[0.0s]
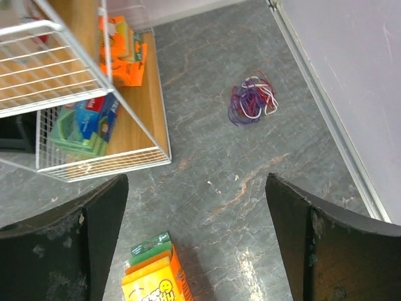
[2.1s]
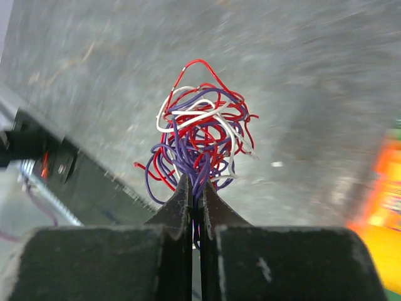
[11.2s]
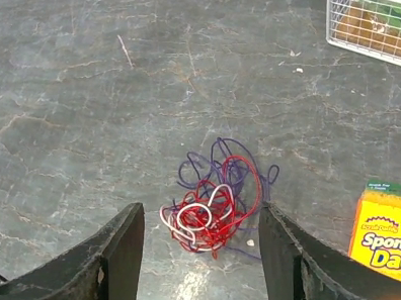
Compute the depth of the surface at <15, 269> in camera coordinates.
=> Roughly 428 millimeters from the viewpoint.
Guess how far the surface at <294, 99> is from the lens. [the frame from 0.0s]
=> That's 459 millimeters.
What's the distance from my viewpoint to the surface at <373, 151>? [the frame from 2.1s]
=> 241 millimeters, roughly.
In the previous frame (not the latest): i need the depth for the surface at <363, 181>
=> It's 246 millimeters away.
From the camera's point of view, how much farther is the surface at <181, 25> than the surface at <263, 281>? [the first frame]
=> Just about 170 millimeters.
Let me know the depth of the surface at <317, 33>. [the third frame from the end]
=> Around 447 millimeters.
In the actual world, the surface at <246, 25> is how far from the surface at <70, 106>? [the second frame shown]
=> roughly 336 millimeters
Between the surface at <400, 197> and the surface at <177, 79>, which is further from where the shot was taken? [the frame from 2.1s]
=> That's the surface at <177, 79>.
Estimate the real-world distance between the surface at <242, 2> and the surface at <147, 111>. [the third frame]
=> Close to 190 millimeters.
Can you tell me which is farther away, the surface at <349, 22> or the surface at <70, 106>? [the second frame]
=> the surface at <70, 106>
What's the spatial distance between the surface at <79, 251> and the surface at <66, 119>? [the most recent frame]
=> Straight line: 434 millimeters.
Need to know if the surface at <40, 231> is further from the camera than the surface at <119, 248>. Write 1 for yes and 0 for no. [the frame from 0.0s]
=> 0
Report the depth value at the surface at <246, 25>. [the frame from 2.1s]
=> I'd estimate 295 millimeters.
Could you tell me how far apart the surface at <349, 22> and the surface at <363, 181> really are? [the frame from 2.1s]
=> It's about 163 millimeters.
